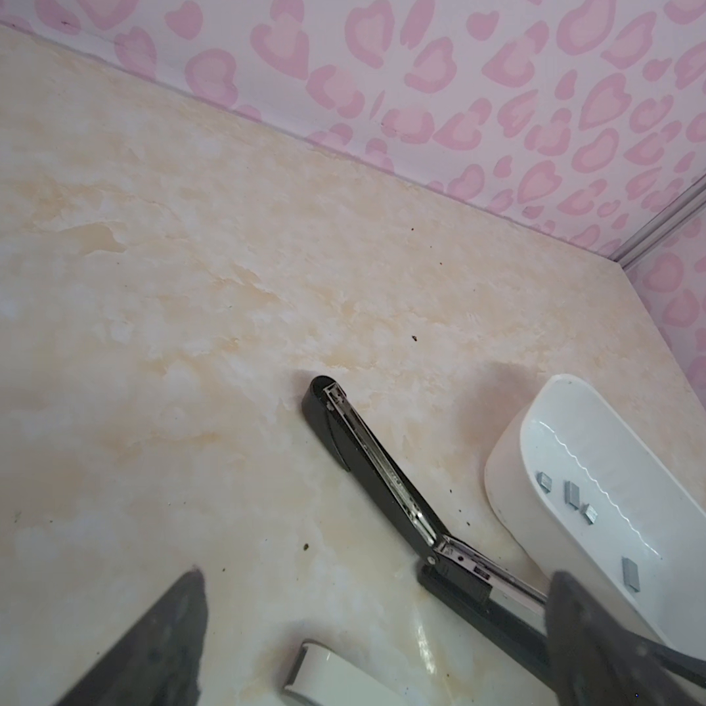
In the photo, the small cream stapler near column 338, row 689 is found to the left of the gripper.
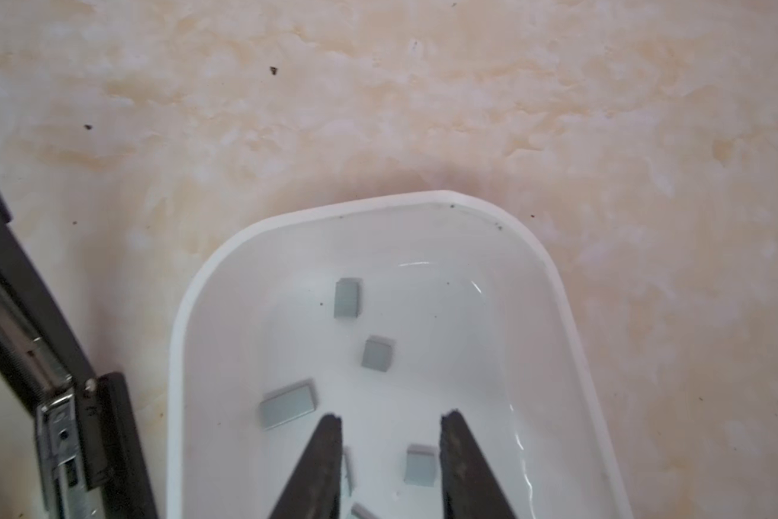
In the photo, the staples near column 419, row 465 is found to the right of the gripper.
